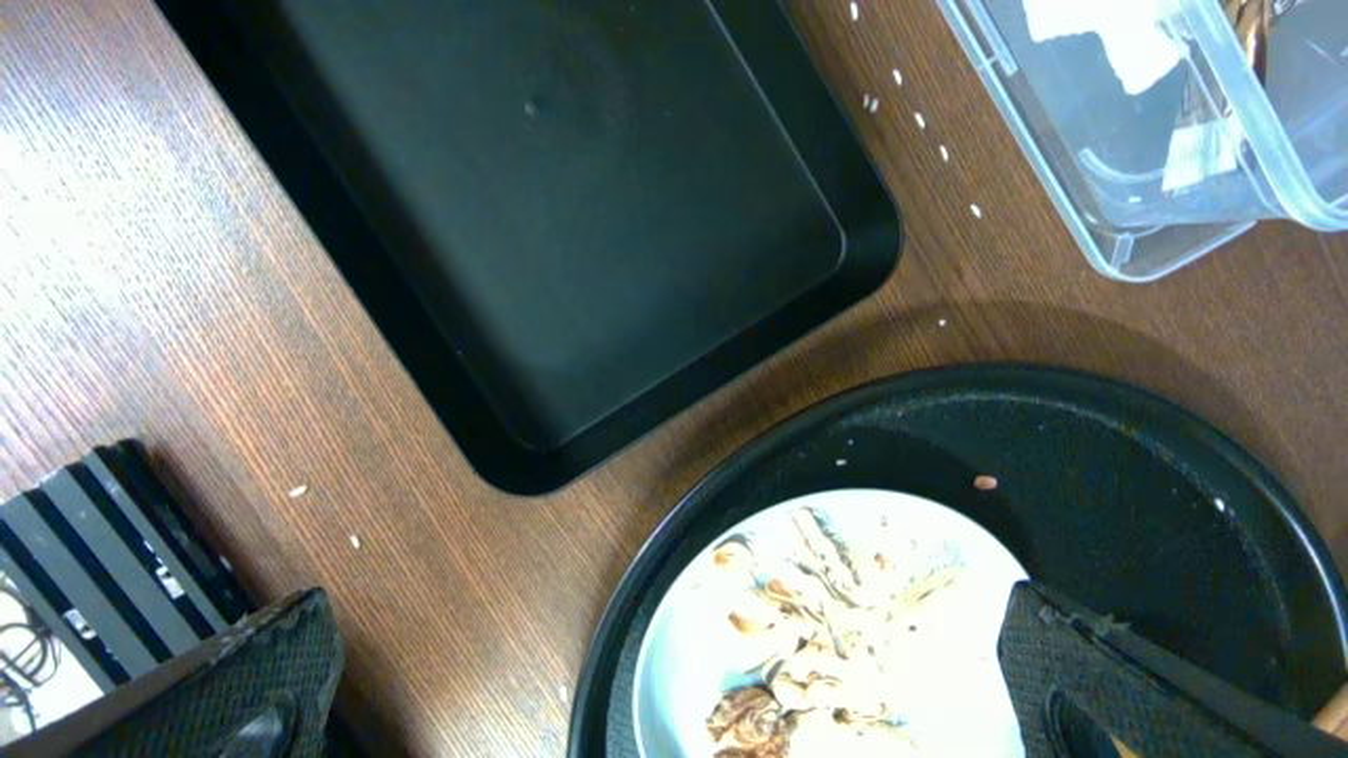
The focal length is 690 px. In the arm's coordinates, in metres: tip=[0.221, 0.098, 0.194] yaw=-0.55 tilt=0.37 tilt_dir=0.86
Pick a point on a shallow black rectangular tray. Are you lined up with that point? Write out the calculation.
Shallow black rectangular tray: at (550, 234)
Where the gripper would land: (646, 421)
Offset right in the image ≈ -0.040 m
Offset up in the image ≈ 0.077 m
Image right, in the arm's axes = (cos(yaw), sin(yaw)) = (cos(-0.55), sin(-0.55)) = (0.853, -0.523)
Image up, in the arm's axes = (-sin(yaw), cos(yaw)) = (0.523, 0.853)
Move = offset right × image right + offset up × image up = -0.040 × (0.853, -0.523) + 0.077 × (0.523, 0.853) = (0.006, 0.087) m
Goal = tip + move = (0.221, 0.098) + (0.006, 0.087) = (0.227, 0.185) m
Length of the move = √(0.006² + 0.087²) = 0.087 m
Lined up (within 0.02 m)? 0.087 ≥ 0.02, so no
